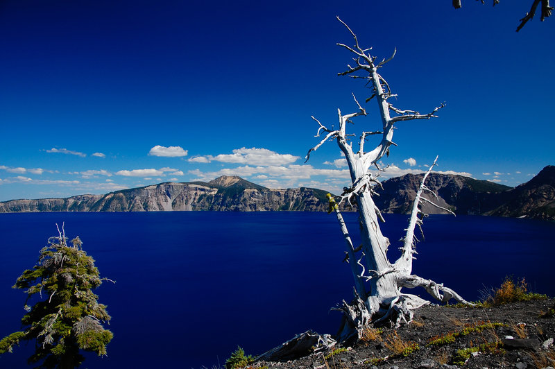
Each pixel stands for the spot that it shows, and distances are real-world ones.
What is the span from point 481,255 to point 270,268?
153 ft

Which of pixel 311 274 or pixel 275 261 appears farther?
pixel 275 261

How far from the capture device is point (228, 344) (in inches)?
1060

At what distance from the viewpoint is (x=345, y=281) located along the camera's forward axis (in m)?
44.8

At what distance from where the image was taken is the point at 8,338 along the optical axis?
14820mm

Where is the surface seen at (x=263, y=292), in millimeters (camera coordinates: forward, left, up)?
(41812, 2020, -16105)

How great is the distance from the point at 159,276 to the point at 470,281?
52.1 meters

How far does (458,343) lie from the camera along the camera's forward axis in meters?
4.75

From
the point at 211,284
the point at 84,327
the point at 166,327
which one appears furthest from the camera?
the point at 211,284

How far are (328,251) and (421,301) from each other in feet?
222

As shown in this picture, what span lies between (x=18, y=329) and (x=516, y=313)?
41433 mm

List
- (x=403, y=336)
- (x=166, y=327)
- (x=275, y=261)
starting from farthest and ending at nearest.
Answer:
(x=275, y=261), (x=166, y=327), (x=403, y=336)

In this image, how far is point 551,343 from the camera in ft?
13.8

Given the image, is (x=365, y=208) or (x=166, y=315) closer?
(x=365, y=208)

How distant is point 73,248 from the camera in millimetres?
15984

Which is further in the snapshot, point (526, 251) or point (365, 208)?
point (526, 251)

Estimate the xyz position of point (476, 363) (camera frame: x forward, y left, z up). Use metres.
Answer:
(3.99, -2.84, -2.55)

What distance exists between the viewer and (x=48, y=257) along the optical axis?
15.4m

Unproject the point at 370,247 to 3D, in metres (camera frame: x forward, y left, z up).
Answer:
(6.66, -2.20, -1.49)

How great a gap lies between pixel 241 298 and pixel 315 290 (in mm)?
10629

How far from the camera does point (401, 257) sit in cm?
696

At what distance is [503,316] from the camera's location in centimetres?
625

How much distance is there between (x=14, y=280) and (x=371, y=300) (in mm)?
65341
